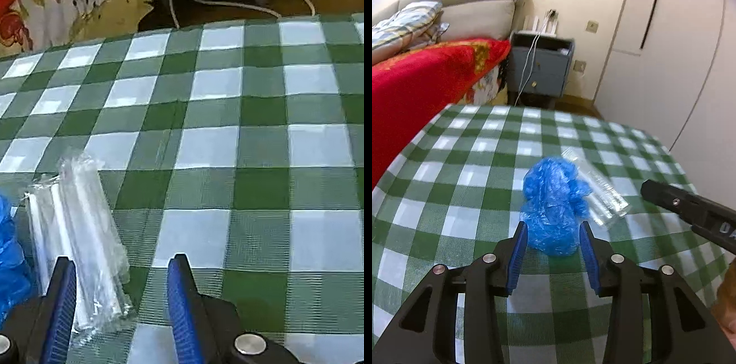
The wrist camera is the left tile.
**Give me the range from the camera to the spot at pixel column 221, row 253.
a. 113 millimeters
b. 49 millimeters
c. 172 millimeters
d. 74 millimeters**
c.

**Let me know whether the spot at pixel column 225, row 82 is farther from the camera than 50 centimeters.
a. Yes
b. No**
b.

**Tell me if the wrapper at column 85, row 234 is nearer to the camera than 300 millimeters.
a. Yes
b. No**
a.

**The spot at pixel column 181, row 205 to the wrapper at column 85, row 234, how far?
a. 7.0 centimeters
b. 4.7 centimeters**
b.

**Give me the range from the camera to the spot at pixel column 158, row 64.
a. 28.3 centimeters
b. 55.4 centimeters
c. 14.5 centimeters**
a.

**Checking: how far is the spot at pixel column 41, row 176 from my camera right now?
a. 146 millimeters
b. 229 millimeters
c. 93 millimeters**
b.

